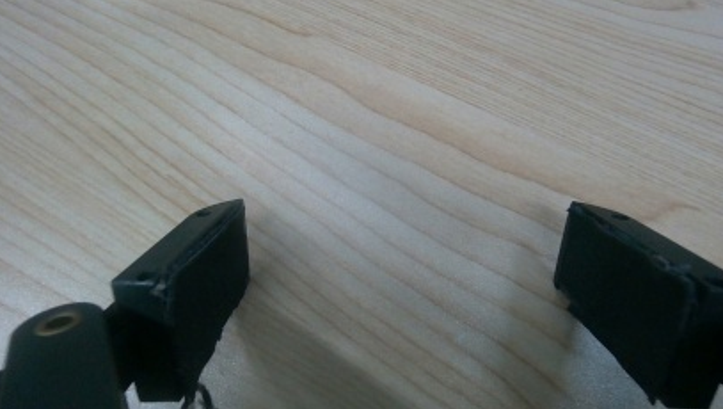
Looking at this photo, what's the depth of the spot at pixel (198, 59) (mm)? 146 millimeters.
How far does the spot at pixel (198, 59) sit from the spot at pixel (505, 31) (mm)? 119 millimeters.
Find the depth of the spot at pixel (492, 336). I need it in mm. 102 millimeters.
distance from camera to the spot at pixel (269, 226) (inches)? 5 inches.
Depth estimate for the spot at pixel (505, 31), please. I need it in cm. 15 centimeters.
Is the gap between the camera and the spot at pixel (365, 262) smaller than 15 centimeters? Yes.
